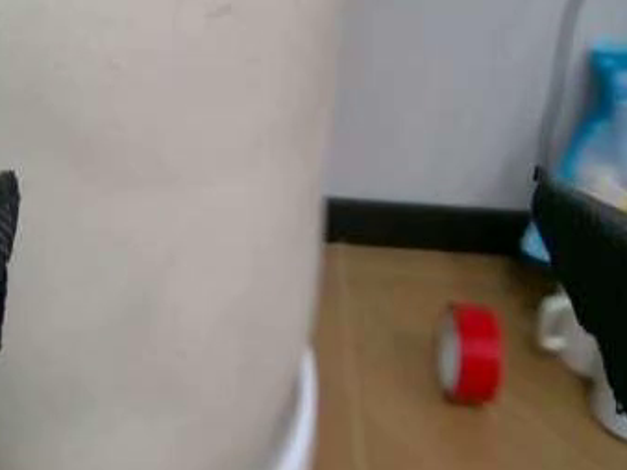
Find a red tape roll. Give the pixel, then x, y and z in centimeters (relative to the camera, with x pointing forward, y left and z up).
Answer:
(470, 354), at (74.1, -17.6, -10.2)

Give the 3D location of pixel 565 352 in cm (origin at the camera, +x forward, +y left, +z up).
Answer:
(83.1, -31.2, -11.0)

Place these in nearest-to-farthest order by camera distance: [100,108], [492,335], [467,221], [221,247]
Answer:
[100,108] → [221,247] → [492,335] → [467,221]

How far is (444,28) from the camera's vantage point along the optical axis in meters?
0.864

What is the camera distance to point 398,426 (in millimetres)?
756

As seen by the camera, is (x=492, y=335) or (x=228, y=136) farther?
(x=492, y=335)

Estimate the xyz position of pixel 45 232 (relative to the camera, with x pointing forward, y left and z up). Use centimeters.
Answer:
(32.6, 15.4, 0.1)

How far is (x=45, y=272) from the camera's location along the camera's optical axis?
1.106ft

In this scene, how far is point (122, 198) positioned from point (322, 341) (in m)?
0.529

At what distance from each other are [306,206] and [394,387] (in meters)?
0.399

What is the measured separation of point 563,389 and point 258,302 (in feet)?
1.779

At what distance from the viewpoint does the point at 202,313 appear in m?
0.393

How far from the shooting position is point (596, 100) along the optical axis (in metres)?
0.873

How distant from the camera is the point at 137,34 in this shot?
0.295 m

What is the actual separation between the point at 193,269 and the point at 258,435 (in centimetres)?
16.5

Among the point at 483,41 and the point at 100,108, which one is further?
the point at 483,41

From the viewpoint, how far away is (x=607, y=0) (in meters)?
0.859

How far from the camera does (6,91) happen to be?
0.948 feet
